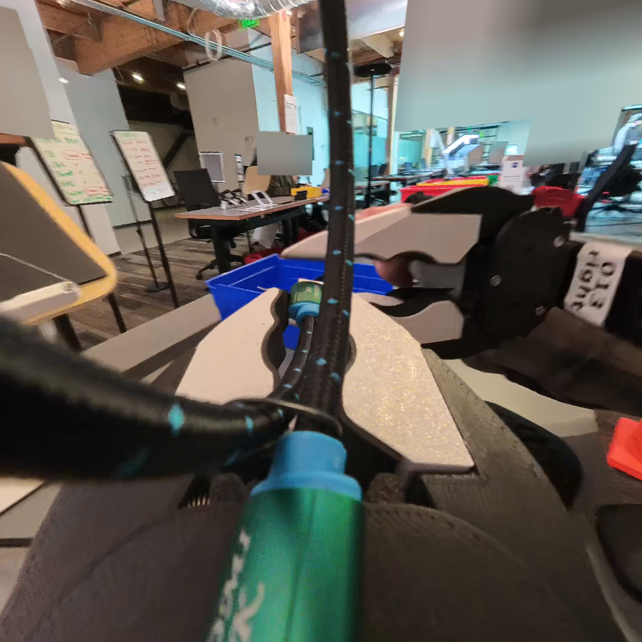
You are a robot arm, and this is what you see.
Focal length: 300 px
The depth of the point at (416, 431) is 0.070 m.
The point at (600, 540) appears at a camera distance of 0.250 m.
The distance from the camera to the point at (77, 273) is 0.357 m.
